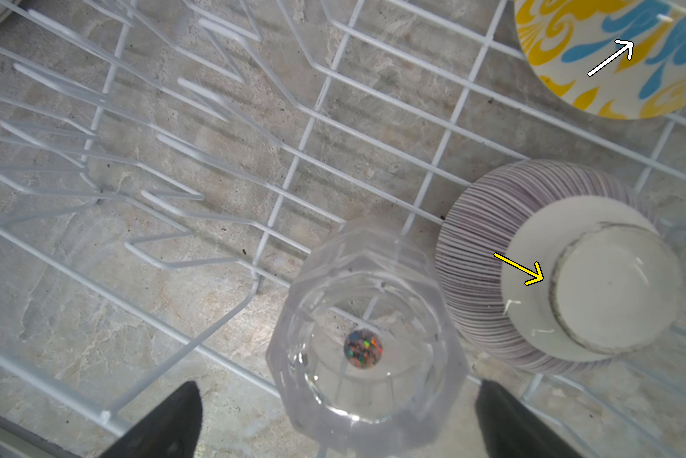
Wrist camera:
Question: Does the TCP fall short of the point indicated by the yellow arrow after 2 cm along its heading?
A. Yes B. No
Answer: A

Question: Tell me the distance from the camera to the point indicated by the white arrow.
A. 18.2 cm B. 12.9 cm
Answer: B

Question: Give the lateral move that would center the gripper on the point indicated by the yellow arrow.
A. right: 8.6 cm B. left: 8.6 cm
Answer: A

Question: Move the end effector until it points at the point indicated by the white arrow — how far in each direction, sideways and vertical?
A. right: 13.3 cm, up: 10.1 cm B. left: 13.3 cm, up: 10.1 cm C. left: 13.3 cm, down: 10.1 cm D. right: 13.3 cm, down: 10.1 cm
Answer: A

